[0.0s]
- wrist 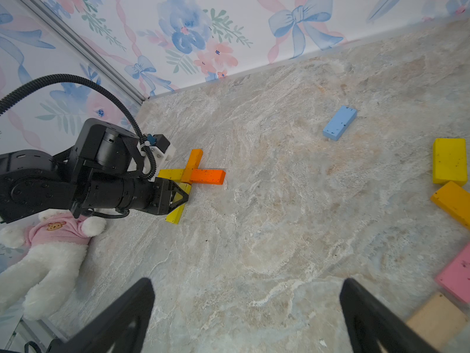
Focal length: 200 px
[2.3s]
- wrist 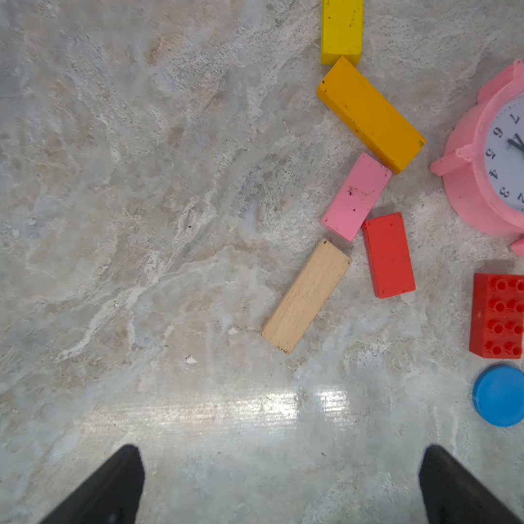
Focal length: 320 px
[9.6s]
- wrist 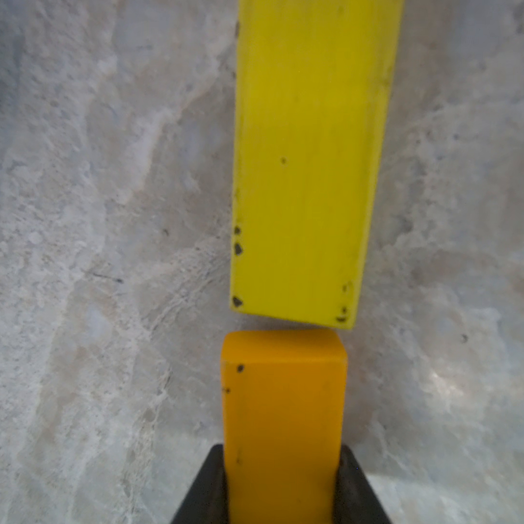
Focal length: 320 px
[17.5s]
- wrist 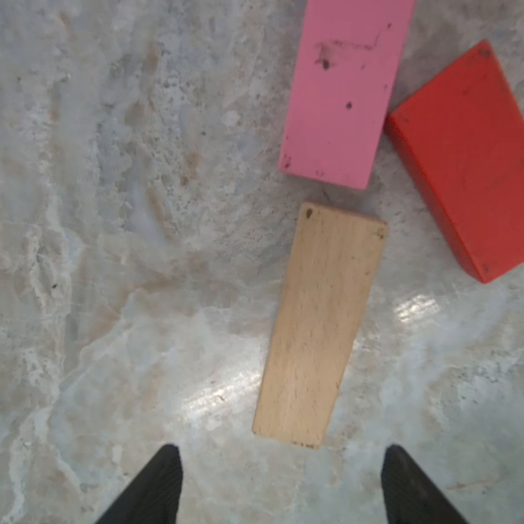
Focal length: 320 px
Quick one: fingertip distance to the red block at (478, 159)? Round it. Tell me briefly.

My estimate: 10 cm.

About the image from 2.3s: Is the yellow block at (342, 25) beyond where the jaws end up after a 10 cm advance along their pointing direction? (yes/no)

yes

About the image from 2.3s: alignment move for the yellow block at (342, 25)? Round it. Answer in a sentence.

That's 4 cm right and 14 cm up.

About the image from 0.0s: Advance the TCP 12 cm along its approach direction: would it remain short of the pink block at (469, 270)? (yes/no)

no

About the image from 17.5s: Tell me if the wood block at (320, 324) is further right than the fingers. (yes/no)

yes

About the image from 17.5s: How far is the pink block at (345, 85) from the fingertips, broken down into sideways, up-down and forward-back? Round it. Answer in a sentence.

The fingertips need to go 2 cm right, 9 cm up and 5 cm forward.

